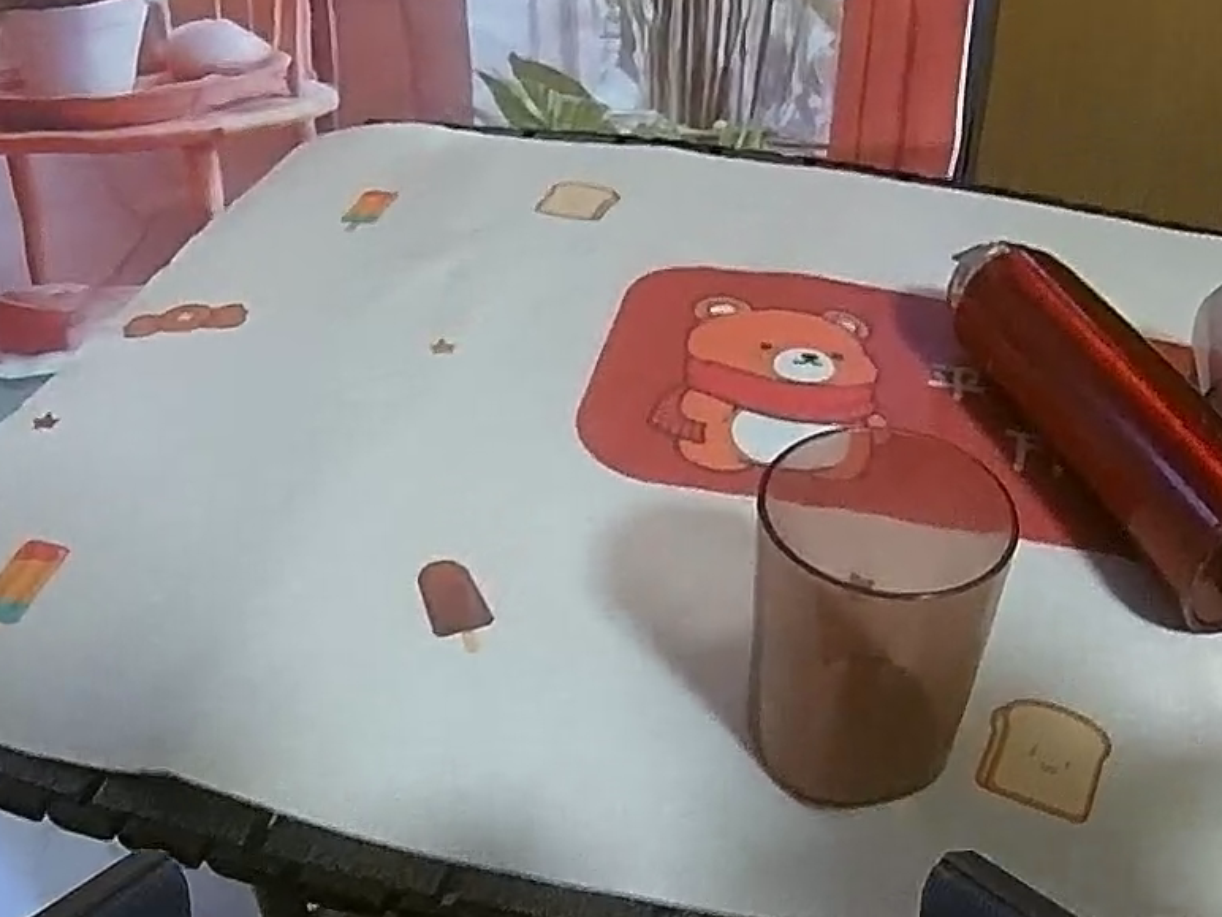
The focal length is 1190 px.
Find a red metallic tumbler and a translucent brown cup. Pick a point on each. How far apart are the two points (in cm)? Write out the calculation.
Red metallic tumbler: at (1191, 493), depth ≈ 35.6 cm
Translucent brown cup: at (884, 536), depth ≈ 30.9 cm
Gap in the image plane ≈ 12.7 cm
Depth gap = 35.6 - 30.9 = 4.7 cm
Total distance = sqrt(gap in the image plane^2 + depth gap^2) = sqrt(12.7^2 + 4.7^2) = 13.5 cm
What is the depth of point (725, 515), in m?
0.418
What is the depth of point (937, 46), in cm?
77.1
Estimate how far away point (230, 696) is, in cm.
35.8
